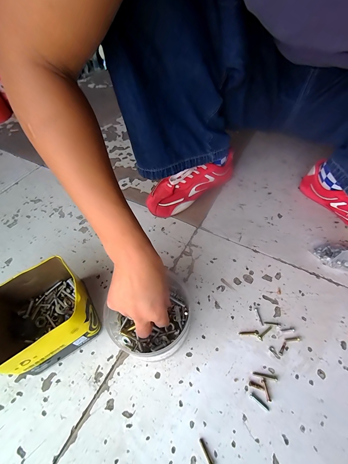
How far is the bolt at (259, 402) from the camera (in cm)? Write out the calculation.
Edges: (250, 393), (269, 411)
Real size ≈ 3.4 cm
Size in the image = sqrt((269 - 250)^2 + (411 - 393)^2) = 26 px
Focal length ≈ 210 px
Depth = focal length * real size / size in the image = 210 * 3.4 / 26 = 27.5 cm
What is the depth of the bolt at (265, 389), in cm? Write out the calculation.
Edges: (262, 377), (268, 401)
Real size ≈ 3.4 cm
Size in the image = sqrt((268 - 262)^2 + (401 - 377)^2) = 25 px
Depth = focal length * real size / size in the image = 210 * 3.4 / 25 = 28.6 cm
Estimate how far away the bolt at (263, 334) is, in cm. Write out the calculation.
Edges: (270, 326), (259, 339)
Real size ≈ 2.7 cm
Size in the image = sqrt((270 - 259)^2 + (339 - 326)^2) = 17 px
Depth = focal length * real size / size in the image = 210 * 2.7 / 17 = 33.4 cm
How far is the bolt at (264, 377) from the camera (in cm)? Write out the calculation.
Edges: (252, 373), (277, 378)
Real size ≈ 3.6 cm
Size in the image = sqrt((277 - 252)^2 + (378 - 373)^2) = 25 px
Depth = focal length * real size / size in the image = 210 * 3.6 / 25 = 30.2 cm
